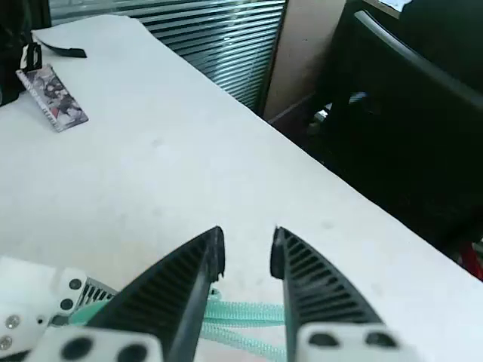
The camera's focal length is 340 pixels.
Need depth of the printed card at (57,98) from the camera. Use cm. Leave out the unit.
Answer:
50.0
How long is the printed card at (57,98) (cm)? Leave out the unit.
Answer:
9.6
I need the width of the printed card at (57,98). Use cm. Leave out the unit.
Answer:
4.9
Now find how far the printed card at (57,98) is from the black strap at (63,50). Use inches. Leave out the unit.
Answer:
6.3
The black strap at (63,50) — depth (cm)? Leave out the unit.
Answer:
60.5
